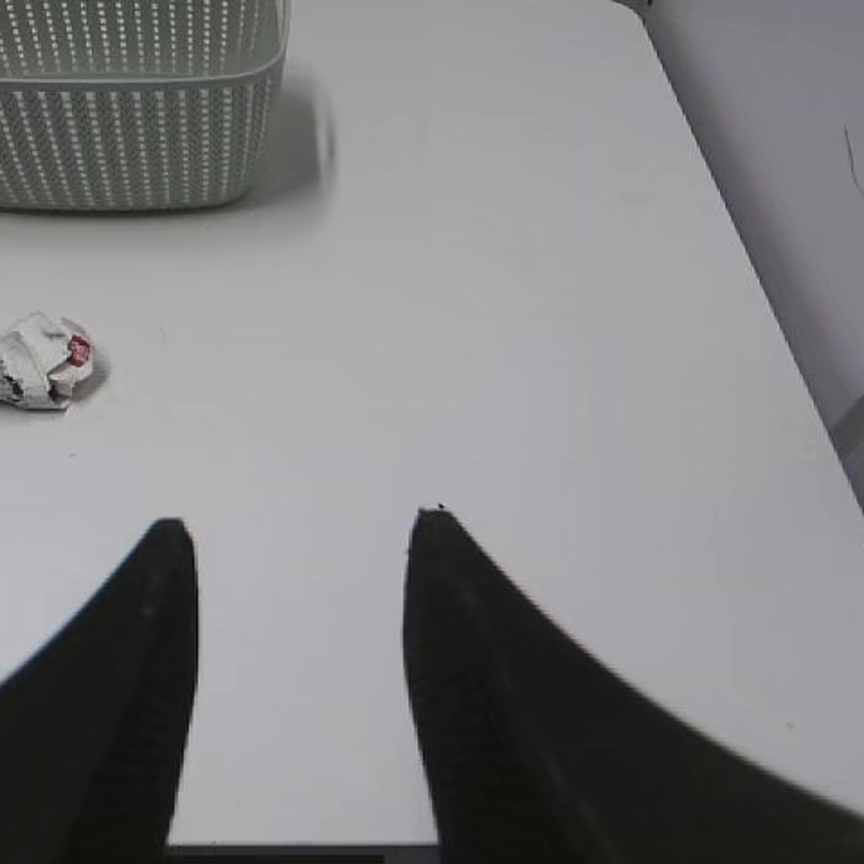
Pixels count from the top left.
Out of the basket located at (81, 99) and the waste paper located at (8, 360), which is closer to the end effector? -> the waste paper
